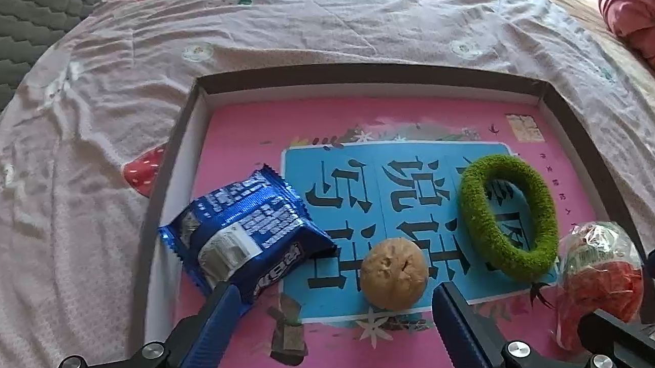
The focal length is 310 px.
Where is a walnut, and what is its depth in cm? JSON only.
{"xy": [393, 272], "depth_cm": 13.7}
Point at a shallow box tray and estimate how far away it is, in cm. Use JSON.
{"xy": [580, 147], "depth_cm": 19.8}
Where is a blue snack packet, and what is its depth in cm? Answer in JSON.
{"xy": [247, 231], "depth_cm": 14.6}
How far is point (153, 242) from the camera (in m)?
0.15
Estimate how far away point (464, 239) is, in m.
0.17
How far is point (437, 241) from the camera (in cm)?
17.2
